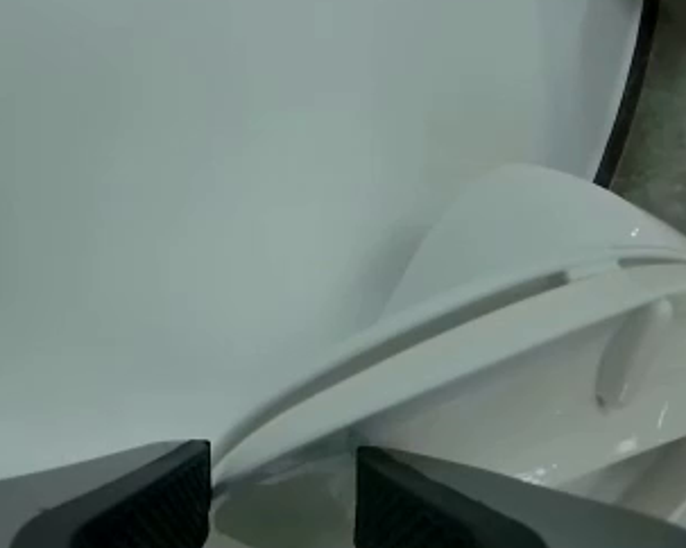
1. Please tell me whether the point at (16,329) or the point at (376,492) is farther from the camera.
That would be the point at (16,329).
2. Could you estimate how far the point at (349,80) is from the camera?
The point at (349,80) sits about 342mm away.
3. I want to know how far the point at (286,30) is from the camera.
About 291mm from the camera.
4. I'm trying to figure out how much farther back the point at (21,279) is than the point at (39,125). Any idea?
Around 42mm, I think.
5. What's the 3D distance the point at (376,492) to the point at (39,125)?
Close to 366mm.
6. please estimate depth for the point at (53,358)
Roughly 313mm.
7. Length of the straight line joining the point at (53,358) and the point at (349,80)?
Roughly 470mm in a straight line.
